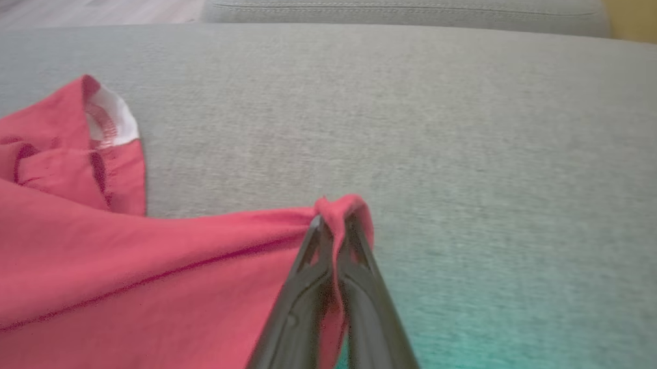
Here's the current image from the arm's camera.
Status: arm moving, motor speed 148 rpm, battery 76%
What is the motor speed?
148 rpm
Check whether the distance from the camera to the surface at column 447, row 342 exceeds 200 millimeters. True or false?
False.
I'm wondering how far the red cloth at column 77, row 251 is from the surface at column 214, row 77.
129 millimeters.
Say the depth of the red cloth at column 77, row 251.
100 millimeters.
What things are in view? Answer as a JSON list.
["red cloth", "gripper", "grey fabric surface"]
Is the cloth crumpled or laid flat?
crumpled
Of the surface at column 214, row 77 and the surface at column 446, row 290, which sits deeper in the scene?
The surface at column 214, row 77.
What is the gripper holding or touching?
a red cloth
